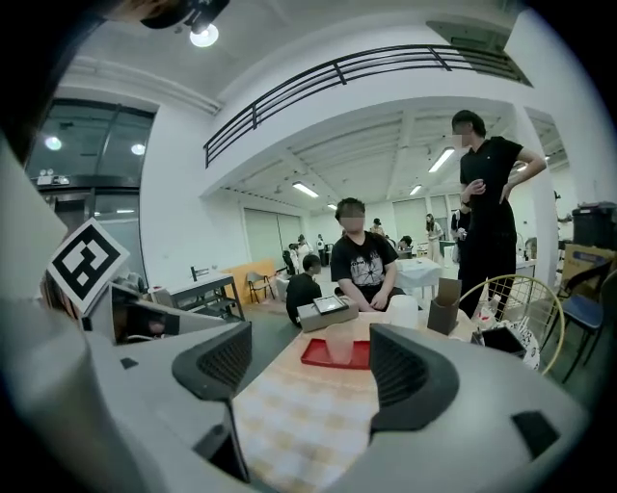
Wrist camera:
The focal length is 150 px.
Input: How far would I have to move to get from pixel <201, 172> to pixel <364, 241> in a straight line, in meters?
Output: 3.43
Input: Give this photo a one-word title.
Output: Workshop
Input: Which one is deeper in the image, pixel <364, 241> or the cup at <340, 345>?
Output: pixel <364, 241>
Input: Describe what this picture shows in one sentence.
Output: A gripper's wide-angle camera looks over a table with a checked cloth and a cup on a red tray, with several people in a large white room with an upper railing beyond.
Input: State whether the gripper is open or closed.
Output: It is open.
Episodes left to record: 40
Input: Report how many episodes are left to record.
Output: 40 episodes
